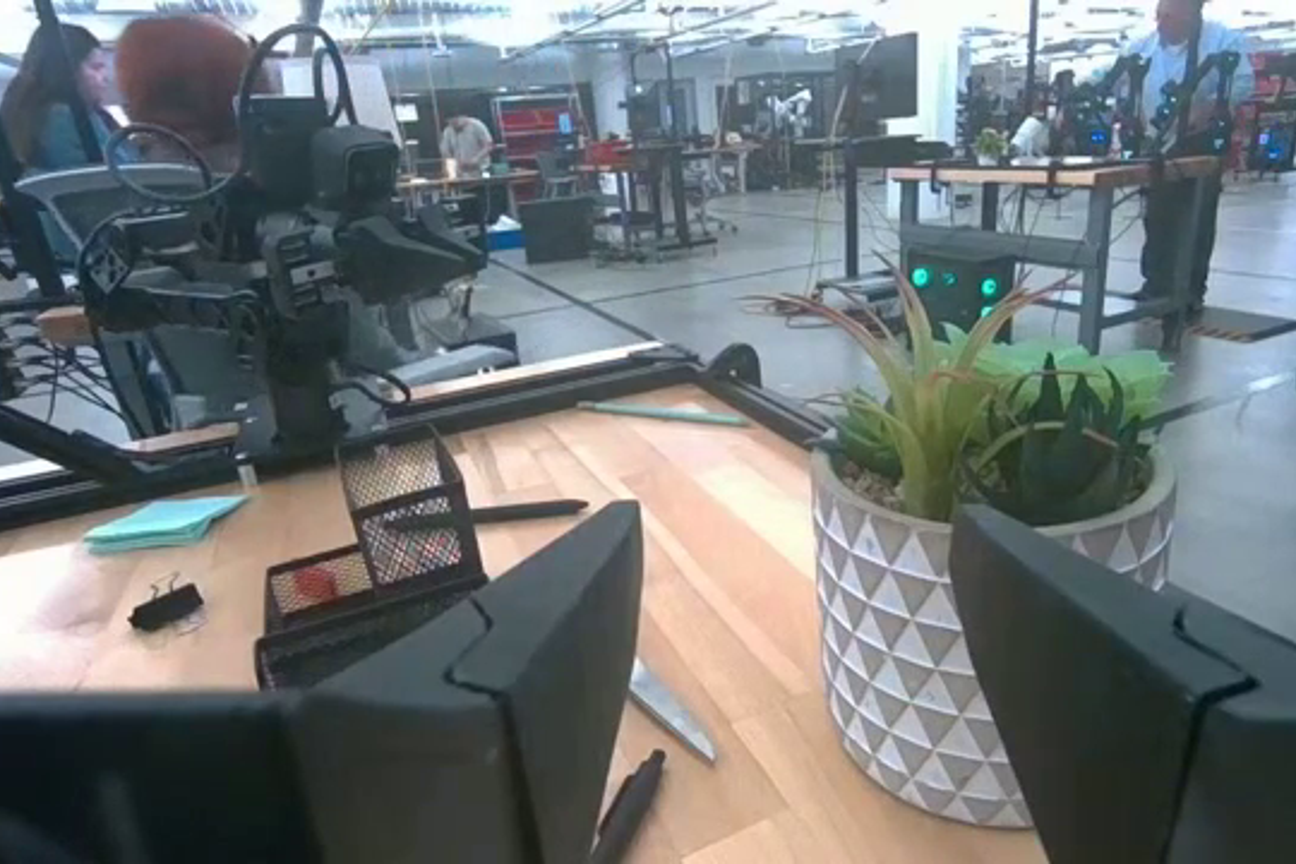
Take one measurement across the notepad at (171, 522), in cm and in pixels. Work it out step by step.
Actual size ≈ 8.8 cm
Edge pixels: (89, 531), (217, 518)
Size in the image = √((217 − 89)² + (531 − 518)²) = 129 px
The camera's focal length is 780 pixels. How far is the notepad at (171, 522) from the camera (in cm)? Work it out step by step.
Distance from the camera = focal length × actual size ÷ size in the image = 780 × 8.8 ÷ 129 = 53.2 cm
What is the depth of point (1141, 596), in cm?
7.4
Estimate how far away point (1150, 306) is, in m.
3.319
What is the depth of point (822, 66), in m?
4.586
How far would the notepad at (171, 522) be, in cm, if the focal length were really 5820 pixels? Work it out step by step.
Distance from the camera = focal length × actual size ÷ size in the image = 5820 × 8.8 ÷ 129 = 397.0 cm
